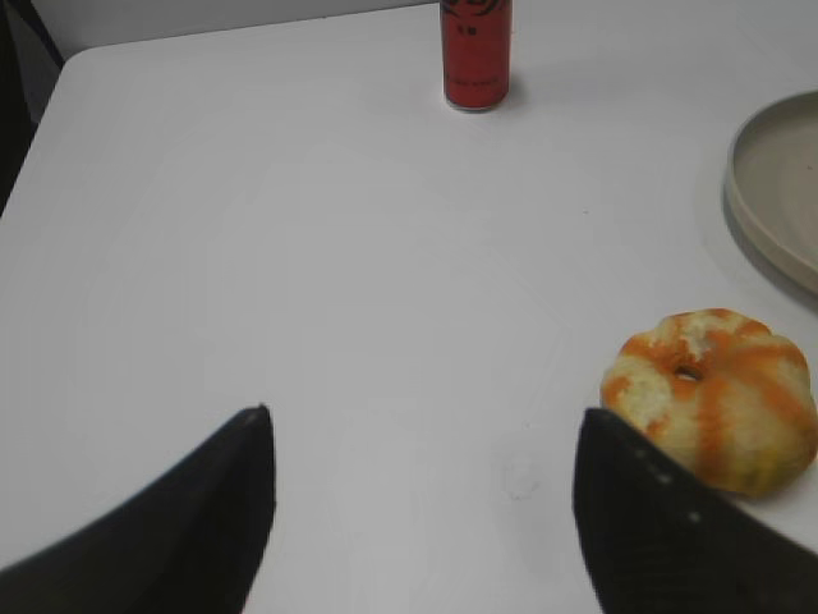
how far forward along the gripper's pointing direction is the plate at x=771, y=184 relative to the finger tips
Around 32.0 centimeters forward.

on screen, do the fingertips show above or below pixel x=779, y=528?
The fingertips appear above pixel x=779, y=528 in the camera image.

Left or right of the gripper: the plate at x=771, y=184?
Should be right.

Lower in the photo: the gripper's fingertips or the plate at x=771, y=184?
In the photo, the gripper's fingertips appear lower than the plate at x=771, y=184.

